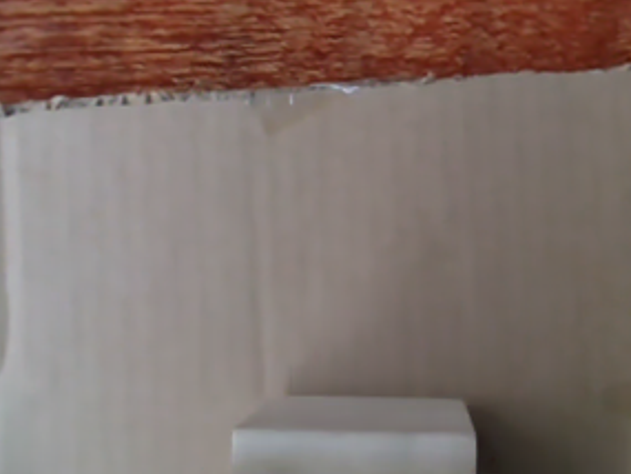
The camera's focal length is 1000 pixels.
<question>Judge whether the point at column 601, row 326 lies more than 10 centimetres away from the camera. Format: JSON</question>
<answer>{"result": true}</answer>
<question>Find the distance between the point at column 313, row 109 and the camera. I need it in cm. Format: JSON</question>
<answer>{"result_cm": 31.9}</answer>
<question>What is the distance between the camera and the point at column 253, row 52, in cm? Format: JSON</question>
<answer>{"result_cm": 32.5}</answer>
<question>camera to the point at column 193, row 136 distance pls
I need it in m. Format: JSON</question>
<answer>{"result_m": 0.320}</answer>
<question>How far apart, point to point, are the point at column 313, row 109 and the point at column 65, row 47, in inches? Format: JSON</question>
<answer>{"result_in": 3.3}</answer>
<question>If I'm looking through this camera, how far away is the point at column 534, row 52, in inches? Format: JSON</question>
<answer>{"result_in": 12.6}</answer>
